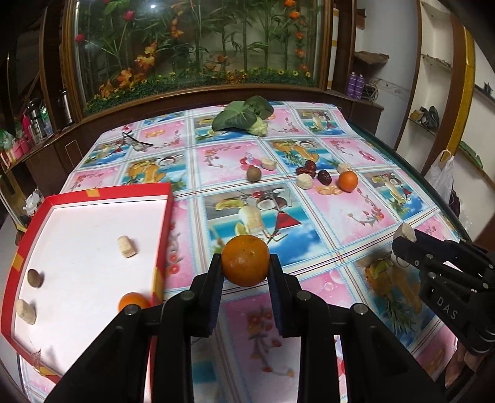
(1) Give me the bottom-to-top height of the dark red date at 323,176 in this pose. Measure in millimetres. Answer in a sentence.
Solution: In this pose, the height of the dark red date at 323,176 is 16 millimetres.
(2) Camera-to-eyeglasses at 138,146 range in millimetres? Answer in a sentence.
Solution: The distance from the camera to the eyeglasses at 138,146 is 361 millimetres.
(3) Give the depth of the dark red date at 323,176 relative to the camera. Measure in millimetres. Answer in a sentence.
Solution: The dark red date at 323,176 is at a depth of 265 millimetres.
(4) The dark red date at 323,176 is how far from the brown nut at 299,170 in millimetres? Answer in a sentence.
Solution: In the real scene, the brown nut at 299,170 and the dark red date at 323,176 are separated by 37 millimetres, point to point.
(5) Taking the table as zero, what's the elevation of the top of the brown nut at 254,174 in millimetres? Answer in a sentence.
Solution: Measured up from the table, the highest point of the brown nut at 254,174 is at 20 millimetres.
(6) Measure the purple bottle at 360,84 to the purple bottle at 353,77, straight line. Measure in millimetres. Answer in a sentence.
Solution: distance from the purple bottle at 360,84 to the purple bottle at 353,77 is roughly 69 millimetres
